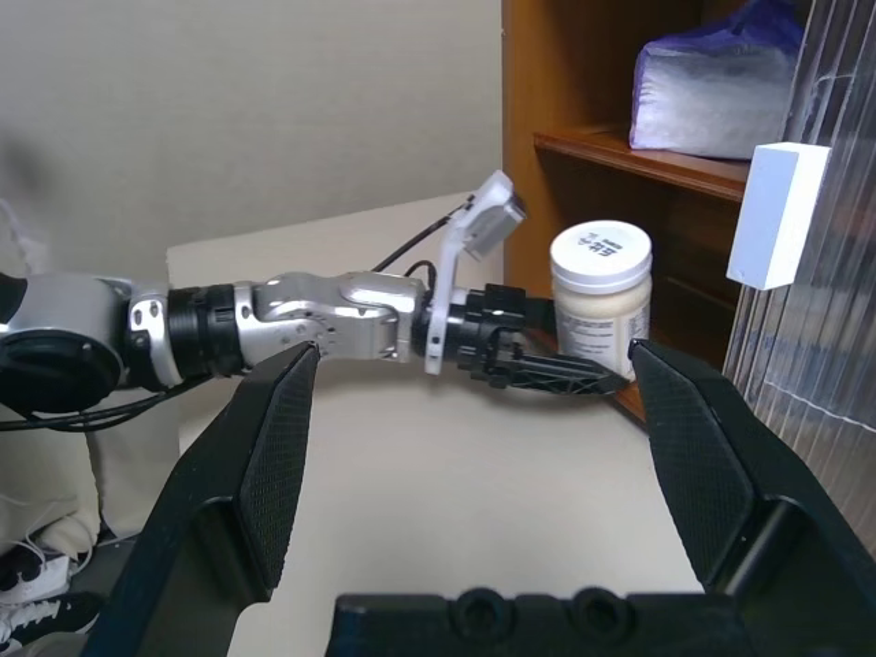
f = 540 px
Please report the distance between the lens and the white bottle. Report lengths in centimeters.
30.6
Confirm or deny: the white bottle is wider than 12 cm.
No
What is the true length of the white bottle, not its size in pixels? Report lengths in centimeters.
8.7
